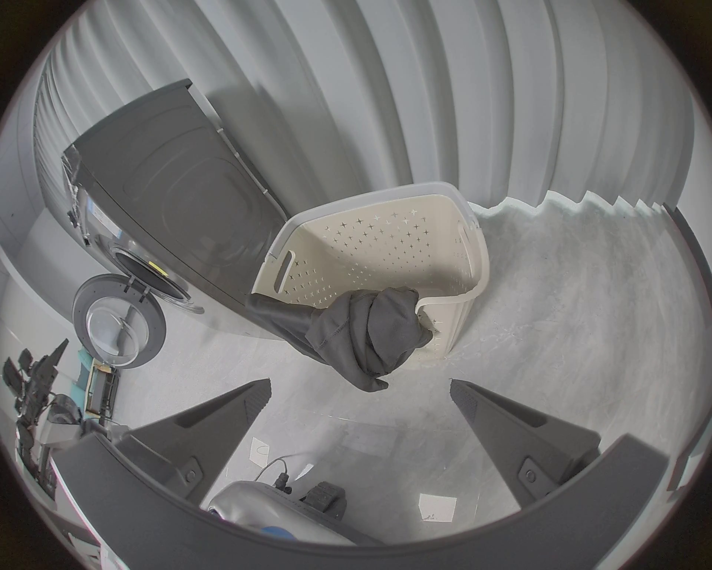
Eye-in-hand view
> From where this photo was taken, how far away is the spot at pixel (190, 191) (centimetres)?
Approx. 35 centimetres.
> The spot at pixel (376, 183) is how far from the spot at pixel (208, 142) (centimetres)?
Approx. 59 centimetres.
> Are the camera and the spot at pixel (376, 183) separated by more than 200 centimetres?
No.
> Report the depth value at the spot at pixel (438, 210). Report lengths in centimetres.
Approx. 35 centimetres.
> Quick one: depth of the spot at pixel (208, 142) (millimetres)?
Approx. 373 millimetres.
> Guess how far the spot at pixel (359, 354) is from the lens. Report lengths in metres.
Approx. 0.25 metres.
